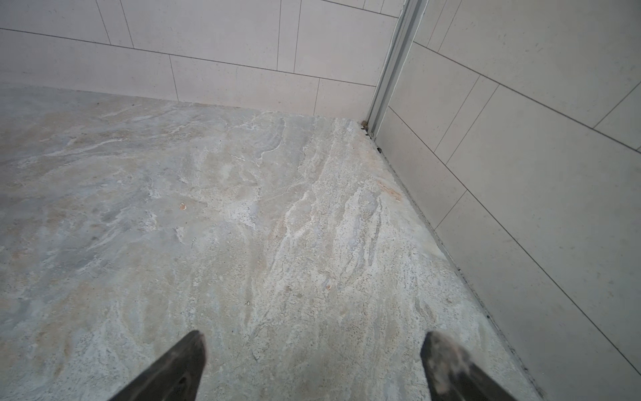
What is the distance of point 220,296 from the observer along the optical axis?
0.716 ft

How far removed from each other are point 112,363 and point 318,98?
1.795 feet

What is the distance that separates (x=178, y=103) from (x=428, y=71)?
0.49 metres

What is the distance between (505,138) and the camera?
29.5 cm

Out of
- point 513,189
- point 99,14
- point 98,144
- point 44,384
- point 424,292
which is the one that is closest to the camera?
point 44,384

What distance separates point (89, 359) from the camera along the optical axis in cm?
16.9

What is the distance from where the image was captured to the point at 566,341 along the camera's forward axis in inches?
9.16

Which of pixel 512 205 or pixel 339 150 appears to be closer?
pixel 512 205

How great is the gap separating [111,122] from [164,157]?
0.14 m

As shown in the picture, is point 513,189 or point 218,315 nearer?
point 218,315

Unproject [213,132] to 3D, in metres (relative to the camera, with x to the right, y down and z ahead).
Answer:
(-0.174, -0.143, 0.412)

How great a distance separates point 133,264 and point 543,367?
0.45 m

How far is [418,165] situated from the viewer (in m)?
0.44

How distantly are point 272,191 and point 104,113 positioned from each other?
1.104 ft

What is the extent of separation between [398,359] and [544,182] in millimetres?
249

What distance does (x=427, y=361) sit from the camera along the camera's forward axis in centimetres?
8.5

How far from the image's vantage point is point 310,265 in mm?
258

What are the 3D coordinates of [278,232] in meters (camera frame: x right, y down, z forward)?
(-0.037, 0.019, 0.282)

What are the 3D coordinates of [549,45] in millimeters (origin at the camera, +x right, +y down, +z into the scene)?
(270, -179, 254)

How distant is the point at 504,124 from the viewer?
0.972 ft

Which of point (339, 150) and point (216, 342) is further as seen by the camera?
point (339, 150)

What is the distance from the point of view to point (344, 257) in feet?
0.90

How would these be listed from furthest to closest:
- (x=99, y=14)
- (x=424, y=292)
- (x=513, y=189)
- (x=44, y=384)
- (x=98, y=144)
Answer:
(x=99, y=14) → (x=98, y=144) → (x=513, y=189) → (x=424, y=292) → (x=44, y=384)
